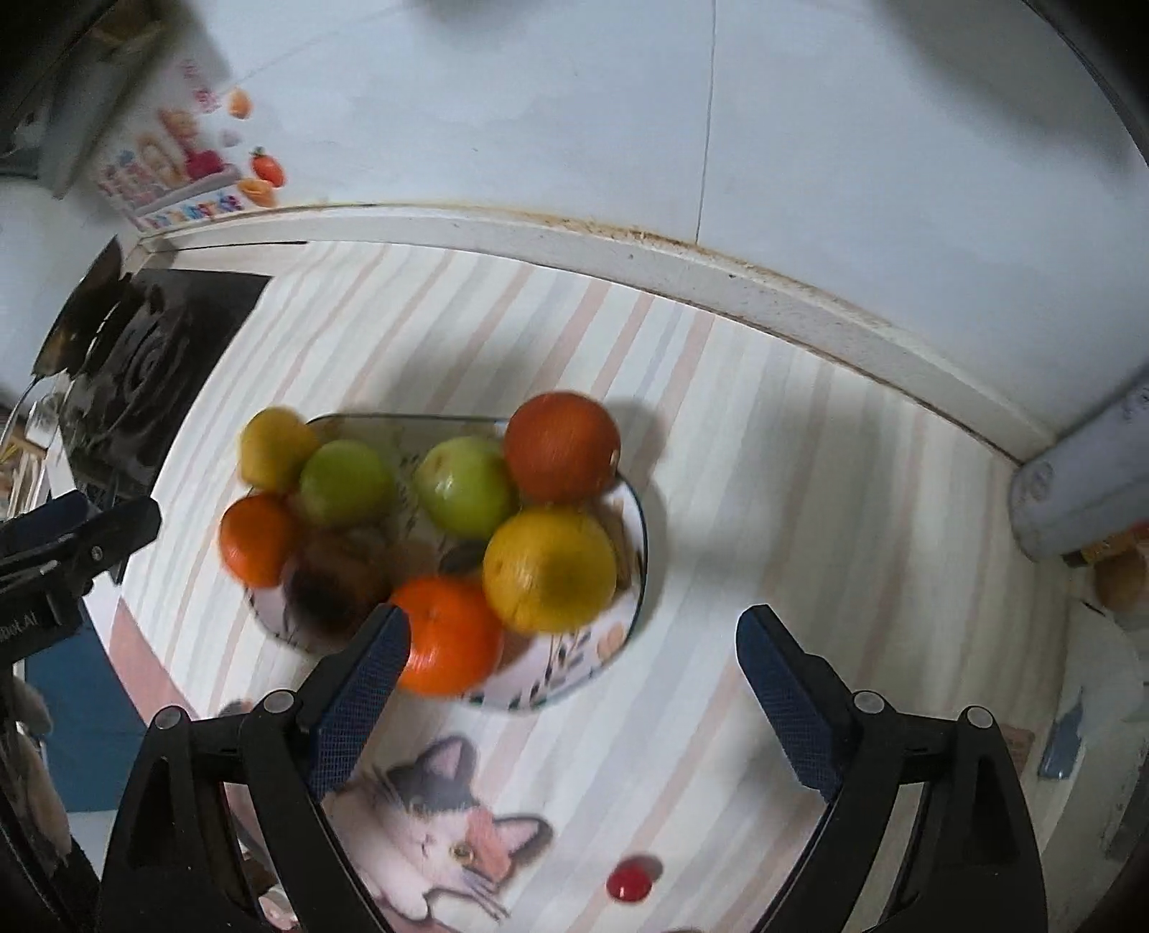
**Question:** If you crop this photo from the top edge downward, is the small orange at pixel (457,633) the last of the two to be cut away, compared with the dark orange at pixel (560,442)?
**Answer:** yes

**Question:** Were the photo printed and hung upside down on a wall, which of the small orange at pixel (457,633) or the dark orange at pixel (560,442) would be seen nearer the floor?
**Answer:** the dark orange

